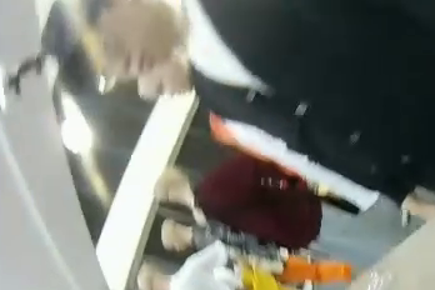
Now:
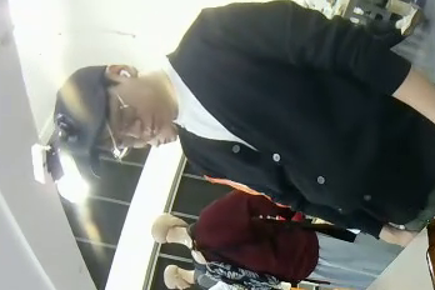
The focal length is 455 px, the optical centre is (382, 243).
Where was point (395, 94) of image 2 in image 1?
moved
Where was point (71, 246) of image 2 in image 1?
[71, 197]
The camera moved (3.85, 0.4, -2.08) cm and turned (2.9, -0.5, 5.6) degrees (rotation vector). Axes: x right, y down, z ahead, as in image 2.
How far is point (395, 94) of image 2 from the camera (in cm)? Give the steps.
Same point in image 1: it moved, so can't triangulate
Depth ~ 79.7 cm
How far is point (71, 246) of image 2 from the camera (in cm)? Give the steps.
Same point in image 1: (71, 197)
Lens distortion: too large to triangulate
Depth ~ 326.2 cm
